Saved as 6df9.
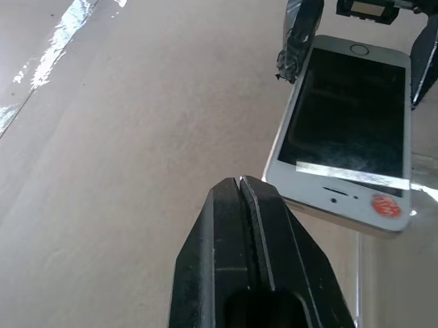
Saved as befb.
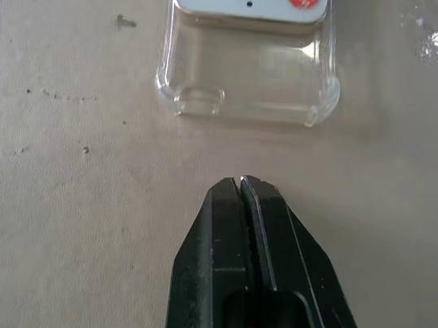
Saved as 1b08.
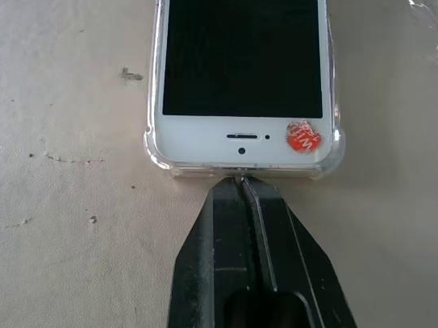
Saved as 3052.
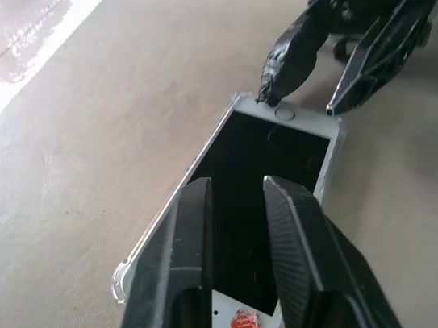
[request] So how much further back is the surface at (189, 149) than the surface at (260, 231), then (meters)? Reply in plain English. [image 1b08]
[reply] The front-to-back separation from the surface at (260, 231) back to the surface at (189, 149) is 0.031 m.
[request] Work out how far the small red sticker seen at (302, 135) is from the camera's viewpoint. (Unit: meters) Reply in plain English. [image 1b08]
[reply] The photo places the small red sticker seen at (302, 135) at a depth of 0.102 m.
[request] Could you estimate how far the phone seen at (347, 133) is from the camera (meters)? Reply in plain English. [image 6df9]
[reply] Looking through the camera, the phone seen at (347, 133) is about 0.148 m away.
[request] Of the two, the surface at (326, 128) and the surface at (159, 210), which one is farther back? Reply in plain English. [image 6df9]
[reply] Of the surface at (326, 128) and the surface at (159, 210), the one sitting further away is the surface at (159, 210).
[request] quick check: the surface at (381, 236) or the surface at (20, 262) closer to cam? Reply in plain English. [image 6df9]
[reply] Comparing the surface at (381, 236) with the surface at (20, 262), the nearer to the camera is the surface at (381, 236).
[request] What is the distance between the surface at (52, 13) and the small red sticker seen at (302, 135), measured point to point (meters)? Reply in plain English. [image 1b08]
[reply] Straight-line distance, the surface at (52, 13) to the small red sticker seen at (302, 135): 0.104 m.
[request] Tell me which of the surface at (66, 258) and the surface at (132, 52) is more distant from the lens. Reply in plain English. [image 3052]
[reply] As for the surface at (66, 258) and the surface at (132, 52), the farther away is the surface at (132, 52).
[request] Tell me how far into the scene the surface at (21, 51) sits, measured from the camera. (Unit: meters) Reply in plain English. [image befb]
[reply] Measured from the camera, the surface at (21, 51) is 0.117 m away.
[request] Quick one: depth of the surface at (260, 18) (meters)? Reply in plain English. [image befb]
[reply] The distance between the lens and the surface at (260, 18) is 0.115 m.
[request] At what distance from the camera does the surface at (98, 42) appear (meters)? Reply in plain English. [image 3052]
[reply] The photo places the surface at (98, 42) at a depth of 0.221 m.
